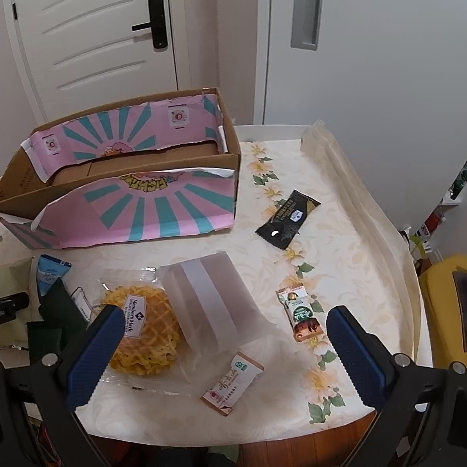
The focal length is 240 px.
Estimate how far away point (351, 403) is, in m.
0.159
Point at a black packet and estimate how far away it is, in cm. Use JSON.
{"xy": [283, 226], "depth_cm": 27.3}
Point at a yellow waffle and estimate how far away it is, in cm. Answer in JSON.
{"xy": [150, 353], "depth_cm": 17.6}
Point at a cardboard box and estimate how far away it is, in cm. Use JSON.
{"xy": [20, 198], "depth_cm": 18.6}
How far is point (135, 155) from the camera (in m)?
0.357
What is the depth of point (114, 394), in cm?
17.0
